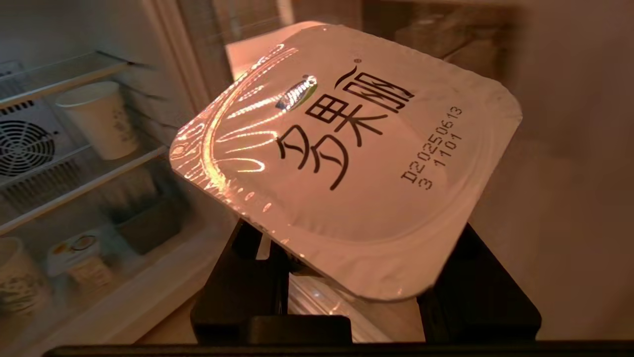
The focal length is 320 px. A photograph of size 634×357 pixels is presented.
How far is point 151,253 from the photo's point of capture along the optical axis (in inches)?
19.79

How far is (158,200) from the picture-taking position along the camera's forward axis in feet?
1.626

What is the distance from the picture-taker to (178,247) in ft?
1.663

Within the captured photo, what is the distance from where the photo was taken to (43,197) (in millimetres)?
404

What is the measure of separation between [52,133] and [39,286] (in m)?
0.213

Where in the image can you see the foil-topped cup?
(347,158)

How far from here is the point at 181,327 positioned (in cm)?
46.1

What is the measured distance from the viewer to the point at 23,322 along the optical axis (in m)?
0.429

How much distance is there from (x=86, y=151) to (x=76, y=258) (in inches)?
6.12

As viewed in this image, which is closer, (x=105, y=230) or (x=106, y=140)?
(x=106, y=140)

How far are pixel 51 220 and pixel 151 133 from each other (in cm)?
22.0

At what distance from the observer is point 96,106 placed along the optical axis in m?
0.397

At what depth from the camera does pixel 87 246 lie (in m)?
0.444

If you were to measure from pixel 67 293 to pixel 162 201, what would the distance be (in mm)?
177

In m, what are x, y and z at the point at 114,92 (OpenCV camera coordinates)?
(-0.256, -0.111, 0.407)

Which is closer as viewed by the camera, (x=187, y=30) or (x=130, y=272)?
(x=187, y=30)

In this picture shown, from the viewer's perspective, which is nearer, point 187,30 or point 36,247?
point 187,30

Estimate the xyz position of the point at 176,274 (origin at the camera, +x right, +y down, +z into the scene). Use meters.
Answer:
(-0.205, 0.137, 0.471)
